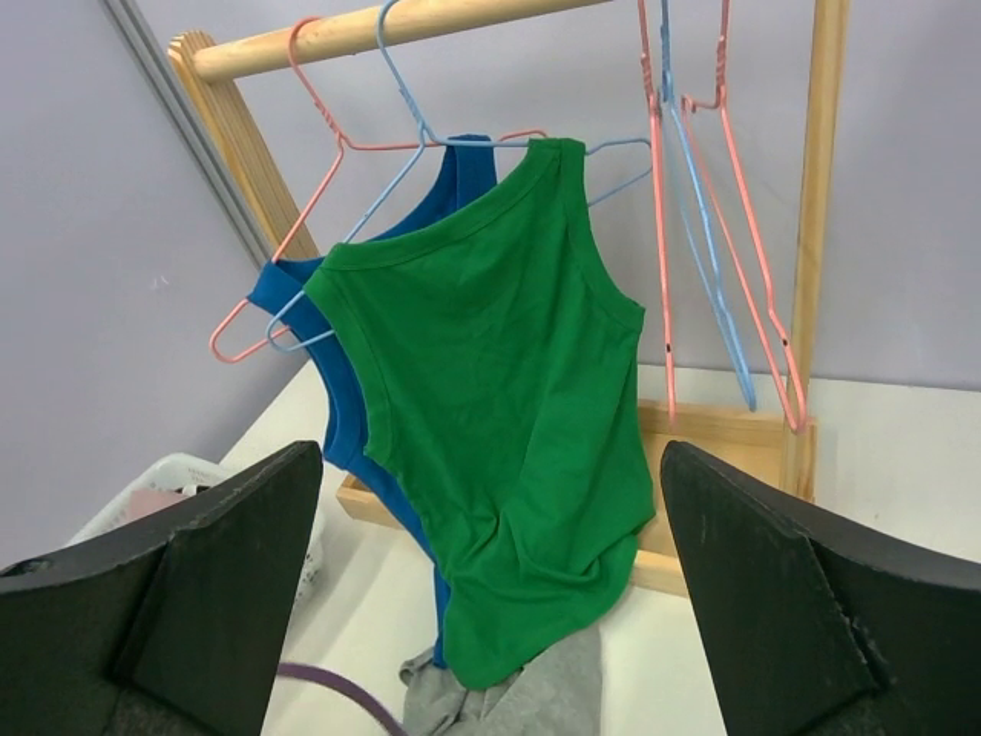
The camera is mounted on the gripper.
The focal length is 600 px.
The approach depth from the fingertips to the green garment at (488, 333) is about 33.1 centimetres.
Centering the tool tip on the green garment calls for a sideways translation of 0.5 centimetres to the left.
